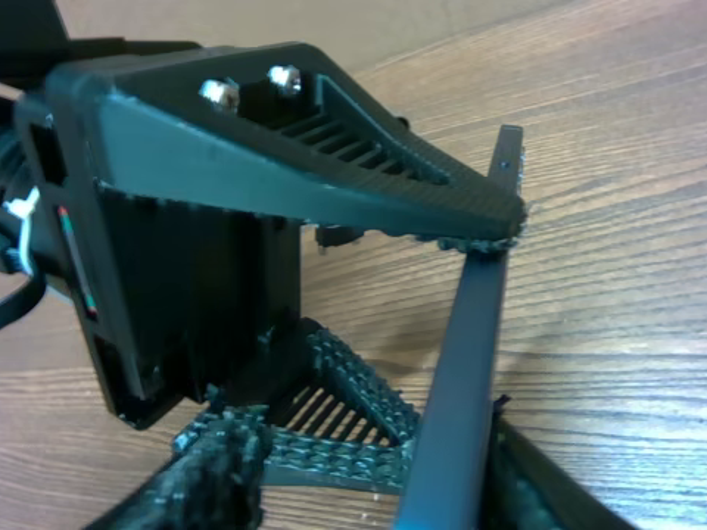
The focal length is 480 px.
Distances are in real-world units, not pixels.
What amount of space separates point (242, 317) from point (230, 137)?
84mm

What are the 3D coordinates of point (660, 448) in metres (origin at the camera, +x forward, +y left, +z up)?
(0.207, -0.137, -0.082)

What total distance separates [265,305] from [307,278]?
214 mm

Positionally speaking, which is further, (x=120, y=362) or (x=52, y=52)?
(x=52, y=52)

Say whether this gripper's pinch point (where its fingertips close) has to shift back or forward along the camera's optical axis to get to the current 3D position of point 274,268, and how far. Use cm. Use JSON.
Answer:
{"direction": "forward", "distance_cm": 6.1}

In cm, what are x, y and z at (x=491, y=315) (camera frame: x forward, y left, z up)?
(8.0, -2.3, -0.9)

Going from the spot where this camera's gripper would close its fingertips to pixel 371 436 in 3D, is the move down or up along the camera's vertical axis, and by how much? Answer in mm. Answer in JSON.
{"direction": "down", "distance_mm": 20}

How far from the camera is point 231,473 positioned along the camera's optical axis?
7.7 cm

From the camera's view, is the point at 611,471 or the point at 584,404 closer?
the point at 611,471

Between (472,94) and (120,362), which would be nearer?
(120,362)

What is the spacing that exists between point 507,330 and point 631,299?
68mm

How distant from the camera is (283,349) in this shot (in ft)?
0.56

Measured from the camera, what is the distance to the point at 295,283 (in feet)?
0.56

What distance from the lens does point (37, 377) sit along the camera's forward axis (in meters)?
0.45

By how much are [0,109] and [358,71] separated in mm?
444

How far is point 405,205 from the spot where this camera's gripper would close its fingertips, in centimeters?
4.6

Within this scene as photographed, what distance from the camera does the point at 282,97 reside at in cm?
10.8

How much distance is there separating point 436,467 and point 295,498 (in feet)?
0.77

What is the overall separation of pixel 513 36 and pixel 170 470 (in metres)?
0.50

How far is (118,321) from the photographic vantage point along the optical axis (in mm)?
117

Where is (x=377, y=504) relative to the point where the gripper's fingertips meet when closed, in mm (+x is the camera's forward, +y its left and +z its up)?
(152, -9, -90)

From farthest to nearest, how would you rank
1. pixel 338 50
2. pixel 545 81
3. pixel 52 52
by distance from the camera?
pixel 338 50, pixel 545 81, pixel 52 52

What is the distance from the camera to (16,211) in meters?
0.14

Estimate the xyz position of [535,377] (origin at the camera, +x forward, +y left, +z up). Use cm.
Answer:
(25.0, -9.7, -6.0)

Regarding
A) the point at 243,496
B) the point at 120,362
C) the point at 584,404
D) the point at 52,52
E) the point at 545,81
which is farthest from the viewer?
the point at 545,81

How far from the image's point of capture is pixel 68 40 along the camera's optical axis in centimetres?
16.0

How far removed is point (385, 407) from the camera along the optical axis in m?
0.15
